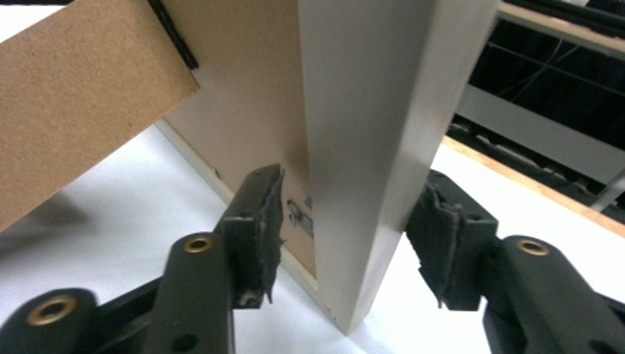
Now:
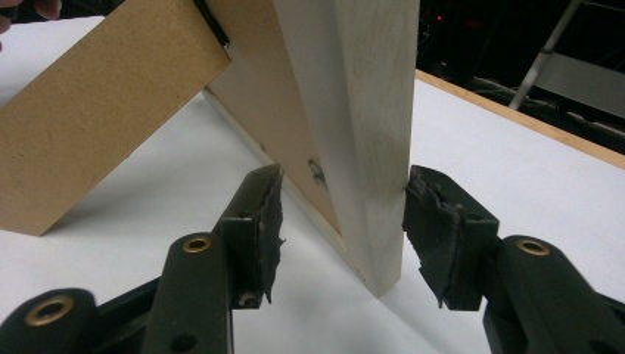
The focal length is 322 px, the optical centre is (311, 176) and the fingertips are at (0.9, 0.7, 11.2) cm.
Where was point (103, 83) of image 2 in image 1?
[25, 104]
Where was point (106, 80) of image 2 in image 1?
[29, 100]
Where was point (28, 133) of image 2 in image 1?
out of view
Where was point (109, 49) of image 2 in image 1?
[37, 63]
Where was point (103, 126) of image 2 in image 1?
[21, 157]
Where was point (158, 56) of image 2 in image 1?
[106, 77]
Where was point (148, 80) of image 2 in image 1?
[90, 104]
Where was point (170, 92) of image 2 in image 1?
[120, 119]
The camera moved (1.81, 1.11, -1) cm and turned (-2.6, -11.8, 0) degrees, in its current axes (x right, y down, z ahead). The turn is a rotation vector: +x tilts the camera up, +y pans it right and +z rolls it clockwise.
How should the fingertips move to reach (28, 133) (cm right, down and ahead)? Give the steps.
In image 1: out of view, so can't triangulate
Depth ≈ 16.6 cm
Right of the camera ≈ -14.8 cm
Down from the camera ≈ -2.3 cm
From the fingertips = (right, down, depth) - fingertips = (-14.8, -2.3, 16.6) - (0.9, 0.7, 11.2) = (-15.7, -3.0, 5.4) cm
Would closing now pinch that exact spot? no
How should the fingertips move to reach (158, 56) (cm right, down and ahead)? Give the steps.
In image 1: (106, 77)
Lens distortion: small
With the camera's turn undone = (106, 77) rotated by (2.6, 11.8, 0) degrees = (187, 71)
Shift in x = 187 - 158 = 29 px
Pixels from centre = 187 - 311 = -124 px
Depth = (focal length · move right - pixels from centre · move ahead) / shift = (322 · 1.81 - (-124) · (-1)) / 29 = (582.82 - 124) / 29 = 458.82 / 29 = 15.8 cm
Right of the camera = (x - centre x) · depth / focal length = (158 - 311) · 15.8 / 322 = -7.5 cm
Down from the camera = (y - centre y) · depth / focal length = (56 - 176) · 15.8 / 322 = -5.9 cm
From the fingertips = (right, down, depth) - fingertips = (-7.5, -5.9, 15.8) - (0.9, 0.7, 11.2) = (-8.4, -6.6, 4.6) cm
Would closing now pinch that exact spot? no
